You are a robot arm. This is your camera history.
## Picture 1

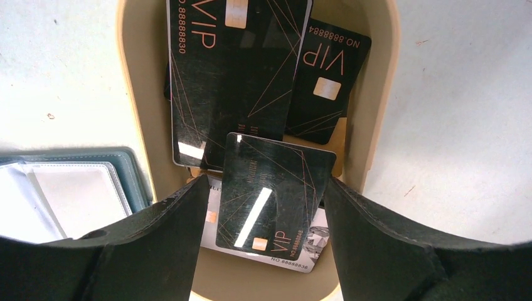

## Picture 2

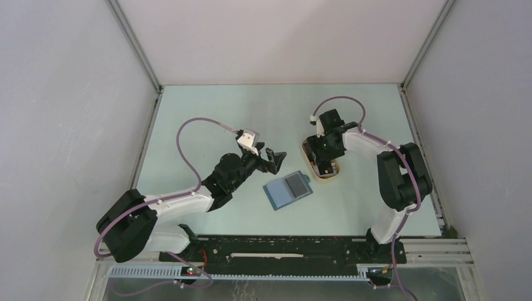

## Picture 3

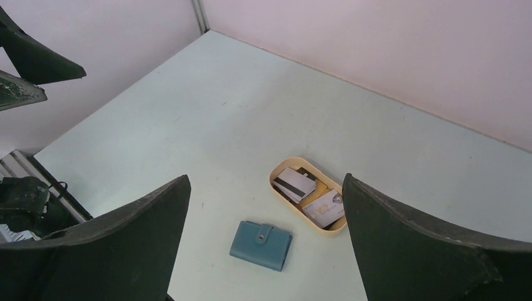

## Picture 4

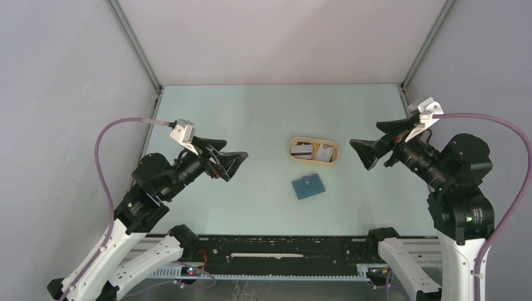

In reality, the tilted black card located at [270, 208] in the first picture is 53 mm wide.
